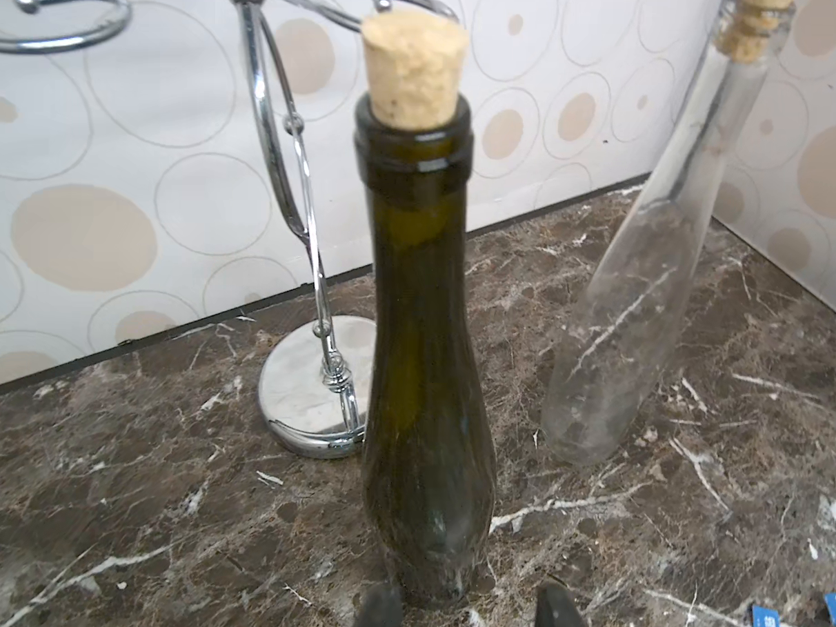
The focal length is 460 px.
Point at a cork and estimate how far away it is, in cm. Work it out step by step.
Position in the image: (416, 43)
Opposite edges: (366, 70), (461, 70)
Size in the image = 461 - 366 = 95 px
Real size ≈ 1.9 cm
Depth = focal length · real size / size in the image = 460 · 1.9 / 95 = 9.2 cm
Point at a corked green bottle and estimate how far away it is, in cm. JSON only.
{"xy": [430, 463], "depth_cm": 19.4}
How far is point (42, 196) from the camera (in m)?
0.385
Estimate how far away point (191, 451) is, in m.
0.407
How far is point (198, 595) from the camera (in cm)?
34.1
